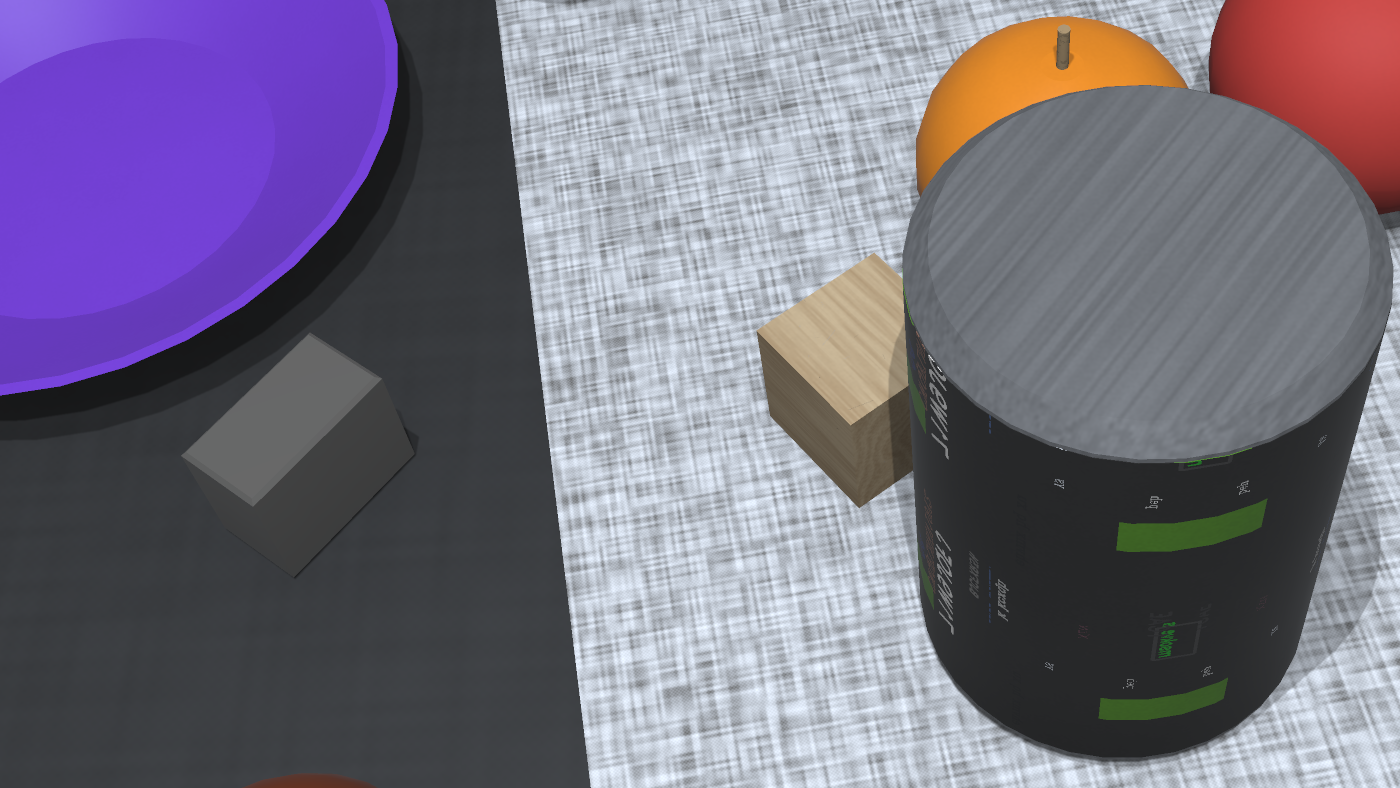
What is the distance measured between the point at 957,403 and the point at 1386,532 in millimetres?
137

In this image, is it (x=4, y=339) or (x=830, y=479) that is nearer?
(x=830, y=479)

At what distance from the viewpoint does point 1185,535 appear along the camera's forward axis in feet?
0.972

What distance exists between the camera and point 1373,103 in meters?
0.390

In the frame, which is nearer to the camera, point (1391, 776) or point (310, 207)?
point (1391, 776)

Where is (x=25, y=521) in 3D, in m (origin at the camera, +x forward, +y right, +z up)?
(0.429, -0.149, -0.028)

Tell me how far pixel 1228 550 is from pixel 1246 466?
2.4 centimetres

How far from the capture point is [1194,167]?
0.999 ft

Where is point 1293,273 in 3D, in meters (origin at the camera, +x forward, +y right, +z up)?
(0.290, 0.089, 0.018)

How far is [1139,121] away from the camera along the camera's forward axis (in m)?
0.311

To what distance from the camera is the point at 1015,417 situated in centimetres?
28.5

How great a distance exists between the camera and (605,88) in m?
0.484

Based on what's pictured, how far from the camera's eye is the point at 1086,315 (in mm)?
290

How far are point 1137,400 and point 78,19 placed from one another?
33.9 centimetres

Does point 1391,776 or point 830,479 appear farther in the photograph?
point 830,479

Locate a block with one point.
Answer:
[845, 378]

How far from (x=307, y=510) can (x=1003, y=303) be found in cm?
17.2

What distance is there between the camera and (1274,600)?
32.6 centimetres
